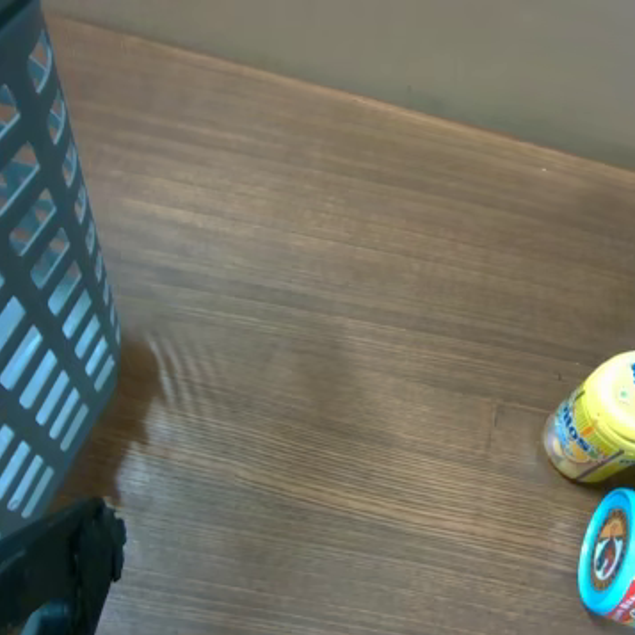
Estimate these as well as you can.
Operator: Q: lateral offset of the yellow-capped bottle from the end effector's fingertips. I need it in centimeters.
Robot: 12.1 cm right
Operator: Along the approach direction, how far is the yellow-capped bottle past the fingertips? I need it in centimeters.
Robot: about 19.6 cm
